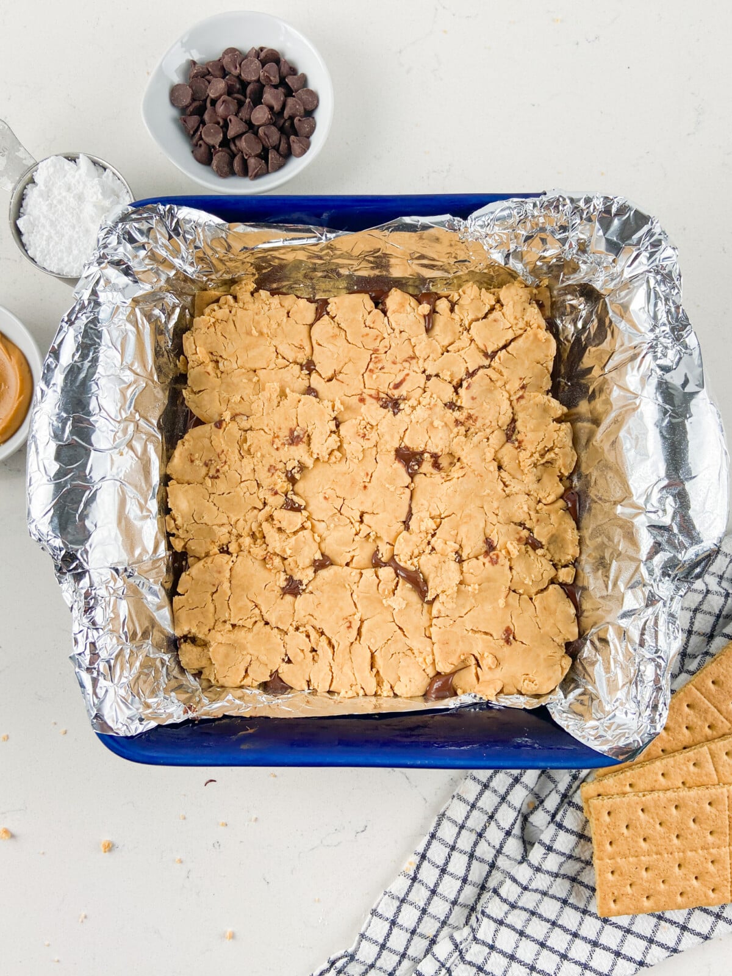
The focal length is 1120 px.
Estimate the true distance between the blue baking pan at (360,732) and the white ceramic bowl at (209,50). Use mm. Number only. 341
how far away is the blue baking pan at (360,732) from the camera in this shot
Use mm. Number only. 513
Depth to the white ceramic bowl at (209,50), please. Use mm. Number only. 558
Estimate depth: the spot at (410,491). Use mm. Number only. 533
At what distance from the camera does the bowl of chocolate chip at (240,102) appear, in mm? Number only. 551
